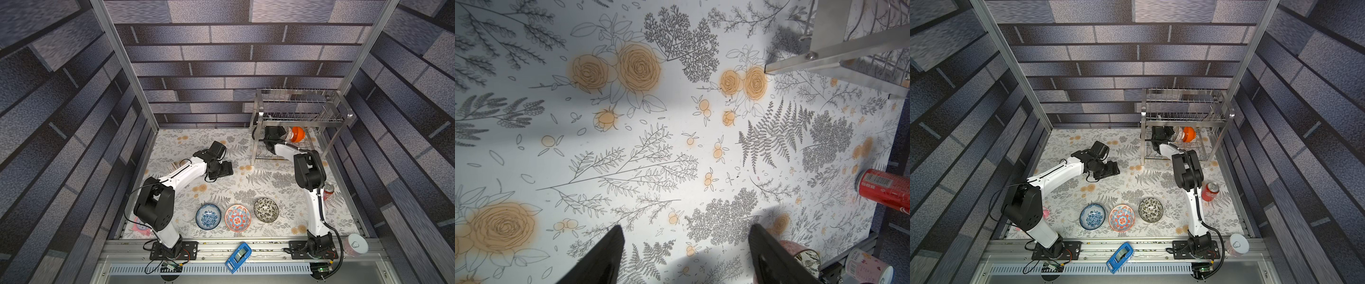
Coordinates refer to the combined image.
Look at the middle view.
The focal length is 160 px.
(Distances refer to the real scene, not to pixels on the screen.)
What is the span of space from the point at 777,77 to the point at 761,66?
0.109 ft

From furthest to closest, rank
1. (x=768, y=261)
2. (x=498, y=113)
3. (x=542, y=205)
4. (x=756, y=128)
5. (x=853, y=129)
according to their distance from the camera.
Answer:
(x=853, y=129) > (x=756, y=128) > (x=542, y=205) > (x=498, y=113) > (x=768, y=261)

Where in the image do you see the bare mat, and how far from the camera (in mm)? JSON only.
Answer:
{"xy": [676, 147], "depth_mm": 182}

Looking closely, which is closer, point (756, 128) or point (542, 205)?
point (542, 205)

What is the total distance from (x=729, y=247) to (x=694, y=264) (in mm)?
59

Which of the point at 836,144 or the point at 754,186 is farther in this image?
the point at 836,144

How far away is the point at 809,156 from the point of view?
0.284m

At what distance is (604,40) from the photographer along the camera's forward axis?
0.452 feet

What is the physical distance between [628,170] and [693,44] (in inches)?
5.57

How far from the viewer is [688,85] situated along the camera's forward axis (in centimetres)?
17.4

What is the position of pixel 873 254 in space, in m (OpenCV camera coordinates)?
(0.606, 0.341, 0.511)

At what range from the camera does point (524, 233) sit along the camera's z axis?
0.461 feet

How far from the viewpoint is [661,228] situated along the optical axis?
0.635 ft

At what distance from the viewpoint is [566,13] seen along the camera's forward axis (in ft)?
0.409

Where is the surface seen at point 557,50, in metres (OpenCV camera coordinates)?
(-0.101, -0.068, 0.127)

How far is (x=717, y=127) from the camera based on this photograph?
19.9 centimetres

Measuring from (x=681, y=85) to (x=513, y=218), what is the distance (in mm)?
188

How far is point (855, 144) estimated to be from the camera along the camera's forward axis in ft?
1.114
